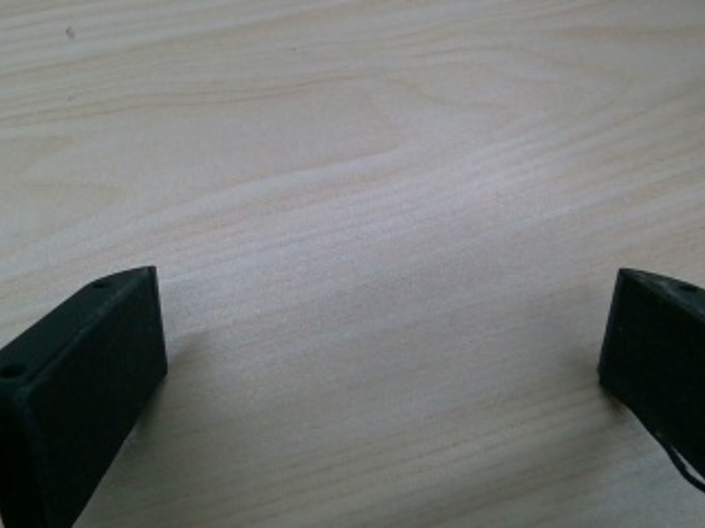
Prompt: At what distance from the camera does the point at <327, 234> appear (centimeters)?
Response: 11.6

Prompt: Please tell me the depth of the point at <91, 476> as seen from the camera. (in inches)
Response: 2.6

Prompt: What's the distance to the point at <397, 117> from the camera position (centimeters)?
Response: 13.3

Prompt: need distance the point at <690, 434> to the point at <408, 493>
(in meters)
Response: 0.050

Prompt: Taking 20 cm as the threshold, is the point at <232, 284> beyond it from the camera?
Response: no

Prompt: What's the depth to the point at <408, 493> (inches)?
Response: 3.7

